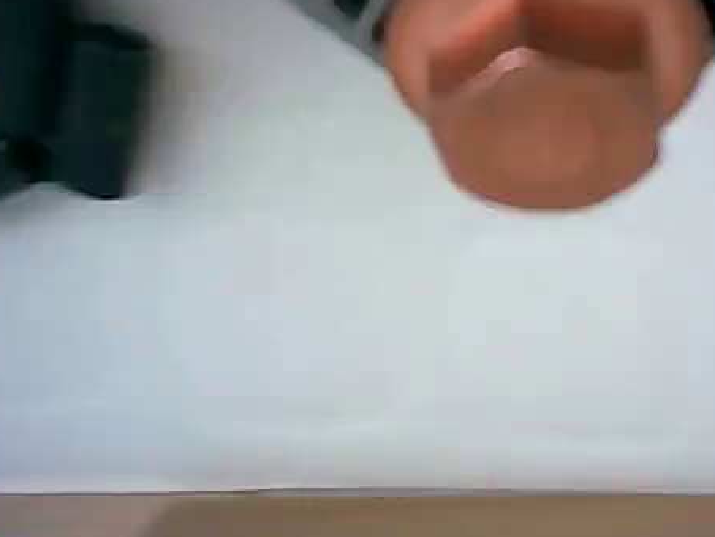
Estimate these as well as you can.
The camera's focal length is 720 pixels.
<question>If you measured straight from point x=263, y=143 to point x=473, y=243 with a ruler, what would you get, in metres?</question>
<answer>0.100</answer>
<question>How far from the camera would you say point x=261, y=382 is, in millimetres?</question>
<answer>291</answer>
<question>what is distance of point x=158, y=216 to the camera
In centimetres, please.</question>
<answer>29.8</answer>
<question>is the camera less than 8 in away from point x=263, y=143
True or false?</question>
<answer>False.</answer>
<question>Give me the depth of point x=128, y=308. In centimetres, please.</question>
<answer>28.7</answer>
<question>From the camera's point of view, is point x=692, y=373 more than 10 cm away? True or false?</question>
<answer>True.</answer>
